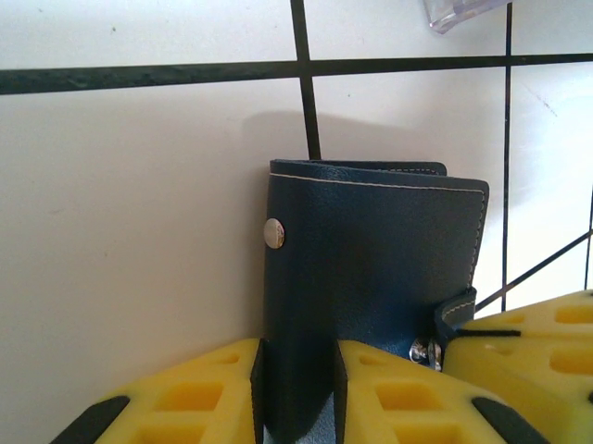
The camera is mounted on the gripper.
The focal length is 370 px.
camera to the surface at (474, 252) distance pls
Answer:
11.6 cm
how far away is the surface at (498, 350) from the camera in this shot
Answer:
8.3 cm
distance camera the surface at (430, 161)
Answer:
12.5 cm
Judging from the image, how far is the surface at (538, 250) from the surface at (474, 252)?
Answer:
9.5 cm
I want to know how far the surface at (362, 92) is from the camera.
Answer:
10.4 cm
Quick one: depth of the surface at (55, 39)?
Answer:
6.3 cm
How far away does the surface at (538, 250) sit from the point where this was shot?
Answer:
18.5 cm
Give me the depth of the surface at (421, 117).
Answer:
12.0 cm
